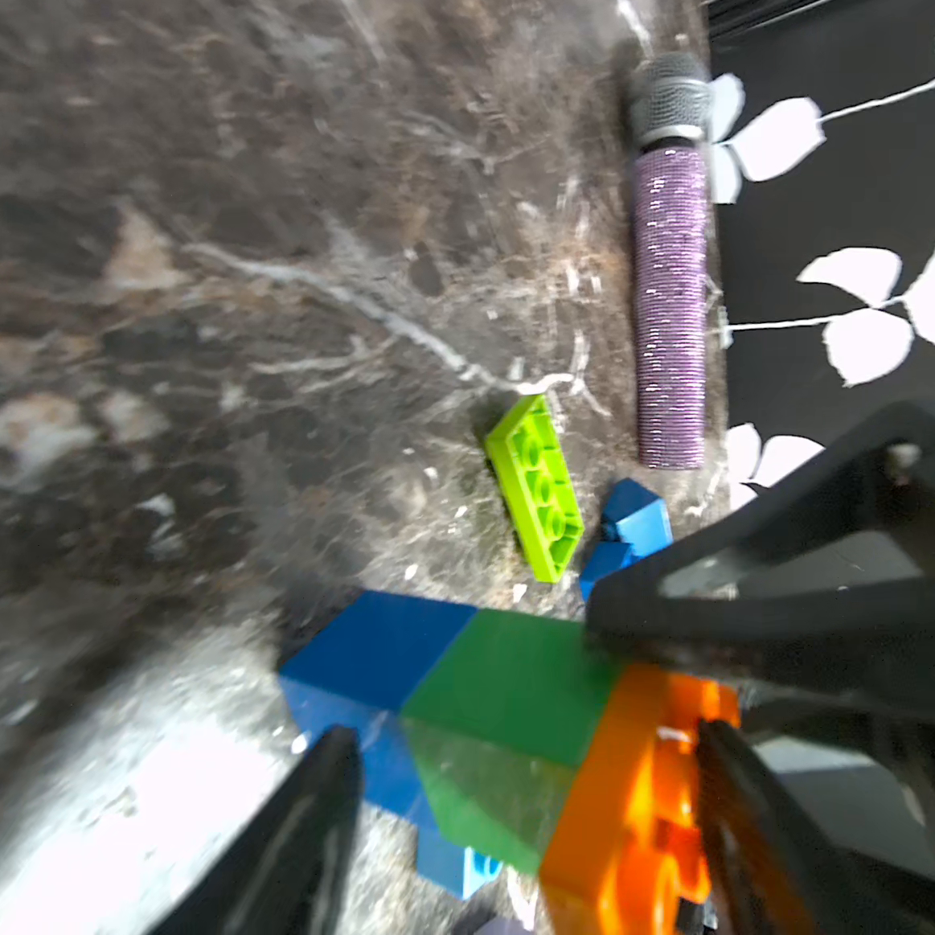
The green block @ [511, 688] lies ahead of the gripper tips, along the gripper axis, by 0.9 cm.
The planar move that aligns the end effector with the green block @ [511, 688] is 0.1 cm to the left and 0.3 cm up.
